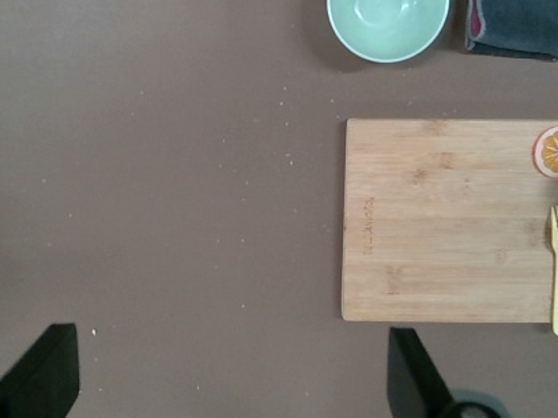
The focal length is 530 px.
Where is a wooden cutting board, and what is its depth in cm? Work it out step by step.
Pixel: (447, 241)
Edge pixels: (495, 121), (495, 322)
Size in the image = 322 - 121 = 201 px
Physical size ≈ 23.5 cm
Depth = focal length × physical size / size in the image = 530 × 23.5 / 201 = 62.0 cm
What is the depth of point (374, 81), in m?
0.58
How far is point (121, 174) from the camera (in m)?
0.61
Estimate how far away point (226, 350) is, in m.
0.64
